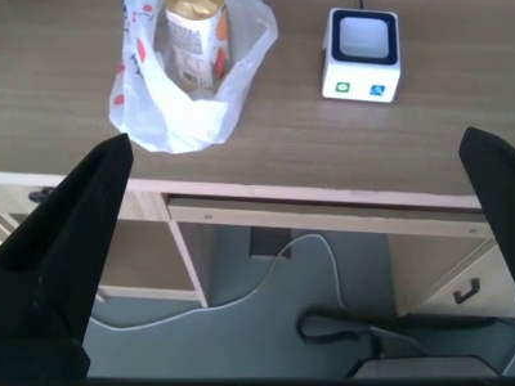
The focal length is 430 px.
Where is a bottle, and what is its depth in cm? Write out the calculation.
Location: (196, 9)
Endpoints: (169, 24), (227, 15)
Apparent span = √((227 − 169)² + (24 − 15)²) = 59 px
True span ≈ 7.0 cm
Distance from the camera = focal length × true span ÷ apparent span = 430 × 7.0 ÷ 59 = 51.0 cm
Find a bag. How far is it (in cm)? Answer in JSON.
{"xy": [175, 122], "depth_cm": 47.7}
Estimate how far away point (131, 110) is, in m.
0.516
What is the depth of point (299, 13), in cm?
68.9
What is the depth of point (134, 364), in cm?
105.1
